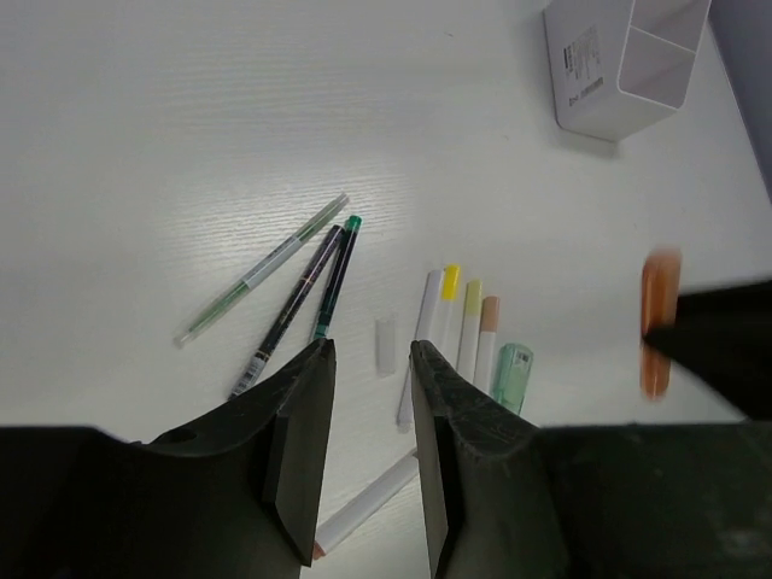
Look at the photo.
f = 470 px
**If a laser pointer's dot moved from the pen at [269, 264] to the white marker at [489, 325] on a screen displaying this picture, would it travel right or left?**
right

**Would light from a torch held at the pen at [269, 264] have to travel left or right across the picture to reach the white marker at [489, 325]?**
right

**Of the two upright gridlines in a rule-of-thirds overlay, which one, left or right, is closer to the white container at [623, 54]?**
right

